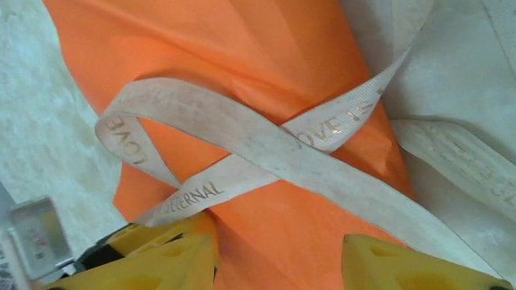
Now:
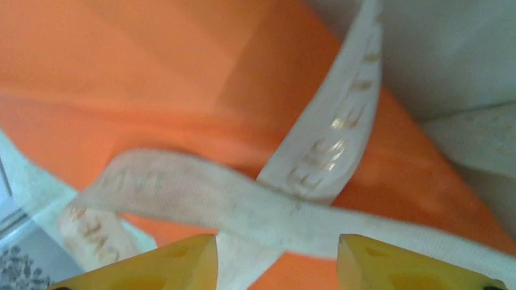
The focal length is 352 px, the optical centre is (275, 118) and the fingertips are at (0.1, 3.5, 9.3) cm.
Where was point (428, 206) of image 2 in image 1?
[380, 167]
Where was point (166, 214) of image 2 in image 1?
[197, 134]
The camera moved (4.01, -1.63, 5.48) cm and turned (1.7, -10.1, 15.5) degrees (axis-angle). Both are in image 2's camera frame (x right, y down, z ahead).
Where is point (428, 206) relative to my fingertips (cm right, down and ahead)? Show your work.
Same point in image 1: (380, 167)
Lens distortion: small
Corrected for the turn = (380, 167) rotated by (-1.7, 10.1, -15.5) degrees = (464, 141)
Parallax in y = 141 - 206 = -65 px
Pixels from centre = 141 - 118 = 23 px
Depth = (focal length · move down - pixels from centre · move ahead) / parallax = (352 · (-1.63) - 23 · 5.48) / (-65) = (-573.76 - 126.04) / (-65) = -699.8 / (-65) = 10.8 cm
Right of the camera = (x - centre x) · depth / focal length = (428 - 275) · 10.8 / 352 = 4.7 cm
Down from the camera = (y - centre y) · depth / focal length = (206 - 118) · 10.8 / 352 = 2.7 cm
Offset = (right, down, depth) - fingertips = (4.7, 2.7, 10.8) - (0.1, 3.5, 9.3) = (4.6, -0.8, 1.5) cm
Would the fingertips close on that exact spot? no
